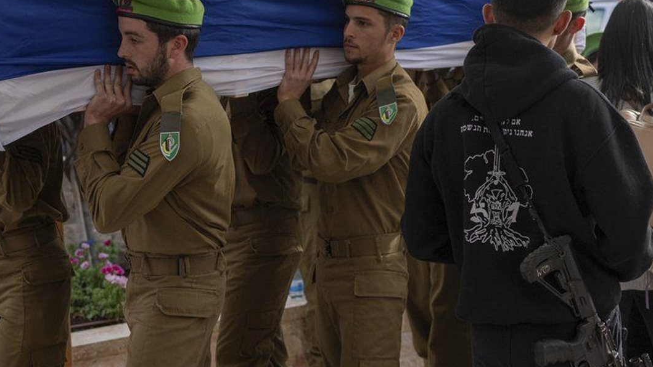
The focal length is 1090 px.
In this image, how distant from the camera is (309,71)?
3.87 meters

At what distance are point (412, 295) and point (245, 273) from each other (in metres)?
0.96

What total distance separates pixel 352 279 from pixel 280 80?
743 mm

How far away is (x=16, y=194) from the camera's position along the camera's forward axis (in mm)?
3647

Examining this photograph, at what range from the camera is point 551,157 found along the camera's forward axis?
8.78 ft

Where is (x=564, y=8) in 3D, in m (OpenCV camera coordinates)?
(0.65, -0.48, 2.97)

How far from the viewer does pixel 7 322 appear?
3.78m

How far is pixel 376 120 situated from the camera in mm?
3745

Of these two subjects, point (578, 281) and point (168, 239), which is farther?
point (168, 239)

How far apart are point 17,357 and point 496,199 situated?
1.86m

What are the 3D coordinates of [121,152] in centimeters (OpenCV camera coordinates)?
(-66, -10, 363)

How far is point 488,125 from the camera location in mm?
2759

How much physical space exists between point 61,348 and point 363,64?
57.5 inches

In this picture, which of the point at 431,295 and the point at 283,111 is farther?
the point at 431,295

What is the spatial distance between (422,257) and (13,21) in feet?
4.56

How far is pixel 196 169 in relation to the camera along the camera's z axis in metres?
3.38

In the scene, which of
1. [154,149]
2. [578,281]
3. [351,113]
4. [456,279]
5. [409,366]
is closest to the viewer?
[578,281]

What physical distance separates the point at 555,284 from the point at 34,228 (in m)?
1.95

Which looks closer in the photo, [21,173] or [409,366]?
[21,173]

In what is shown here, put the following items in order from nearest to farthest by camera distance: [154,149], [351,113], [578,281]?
[578,281] → [154,149] → [351,113]

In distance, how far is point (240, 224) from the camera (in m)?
4.25

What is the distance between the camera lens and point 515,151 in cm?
273

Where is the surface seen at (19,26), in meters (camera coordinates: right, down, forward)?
(-0.90, -0.46, 3.33)
